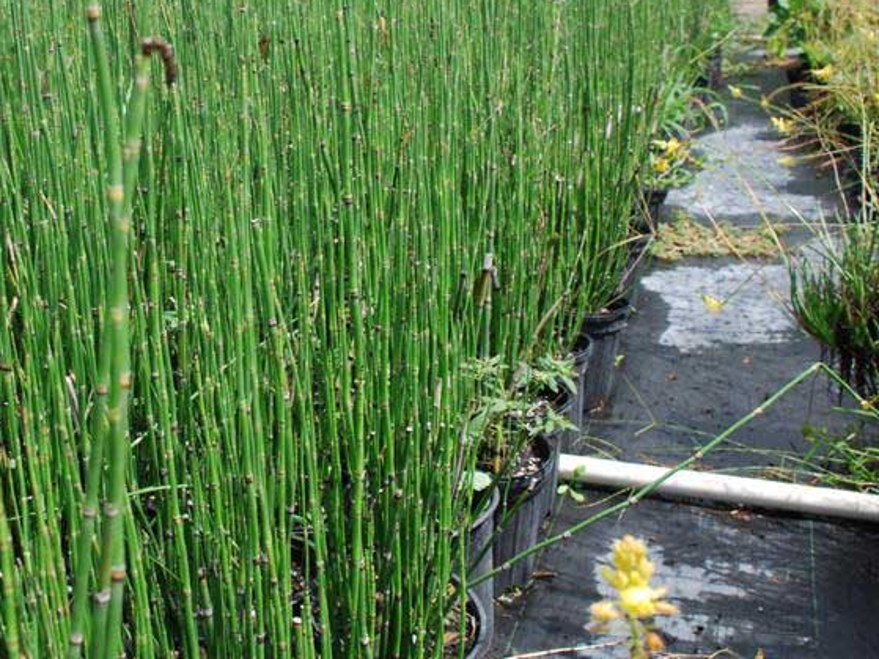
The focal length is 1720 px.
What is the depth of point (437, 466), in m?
2.360
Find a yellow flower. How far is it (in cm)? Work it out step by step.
Position in the image: (632, 584)
Endpoints: (625, 535), (639, 618)
Apparent span = √((639 − 625)² + (618 − 535)²) = 84 px
Actual span ≈ 8.0 cm
Depth = focal length × actual span ÷ apparent span = 1720 × 8.0 ÷ 84 = 163.8 cm
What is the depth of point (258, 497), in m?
2.181
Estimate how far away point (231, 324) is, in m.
2.174
